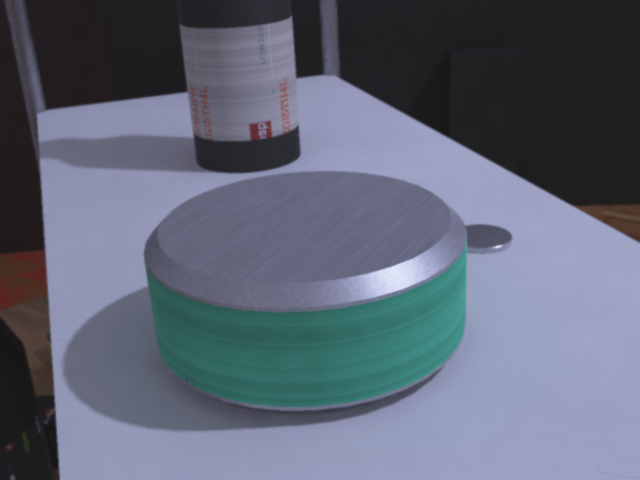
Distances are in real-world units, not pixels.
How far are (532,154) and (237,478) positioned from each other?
0.553m

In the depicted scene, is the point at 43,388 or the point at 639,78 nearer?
the point at 639,78

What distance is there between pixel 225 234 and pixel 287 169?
160 mm

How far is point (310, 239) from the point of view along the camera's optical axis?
7.94 inches

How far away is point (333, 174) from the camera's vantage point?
0.808 feet

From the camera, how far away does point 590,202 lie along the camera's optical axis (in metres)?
0.690

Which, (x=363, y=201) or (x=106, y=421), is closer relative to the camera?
(x=106, y=421)

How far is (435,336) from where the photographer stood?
0.196m

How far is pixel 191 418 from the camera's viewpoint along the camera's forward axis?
19.5 cm

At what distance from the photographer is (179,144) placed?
41.0 centimetres

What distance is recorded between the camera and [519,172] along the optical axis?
684mm

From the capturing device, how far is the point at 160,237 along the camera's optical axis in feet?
0.683

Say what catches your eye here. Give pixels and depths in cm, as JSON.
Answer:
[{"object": "coin", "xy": [487, 238], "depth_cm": 27.7}]

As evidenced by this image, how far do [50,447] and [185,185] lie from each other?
36.0cm

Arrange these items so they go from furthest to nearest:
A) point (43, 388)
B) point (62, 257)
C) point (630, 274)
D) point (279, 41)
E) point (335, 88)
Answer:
point (43, 388), point (335, 88), point (279, 41), point (62, 257), point (630, 274)

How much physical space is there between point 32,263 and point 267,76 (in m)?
2.866

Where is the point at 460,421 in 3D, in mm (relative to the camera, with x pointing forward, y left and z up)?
(188, -33, -42)

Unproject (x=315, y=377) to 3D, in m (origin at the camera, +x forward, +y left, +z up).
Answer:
(0.185, 0.001, -0.031)
